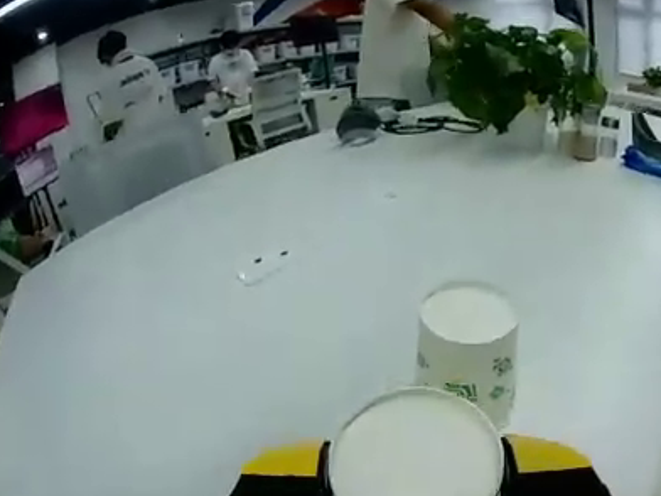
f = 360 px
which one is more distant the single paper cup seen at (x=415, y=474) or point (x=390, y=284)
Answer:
point (x=390, y=284)
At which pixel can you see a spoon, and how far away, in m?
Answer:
Not visible
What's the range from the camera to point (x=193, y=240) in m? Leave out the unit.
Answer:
0.547
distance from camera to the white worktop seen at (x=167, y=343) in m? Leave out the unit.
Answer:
0.335
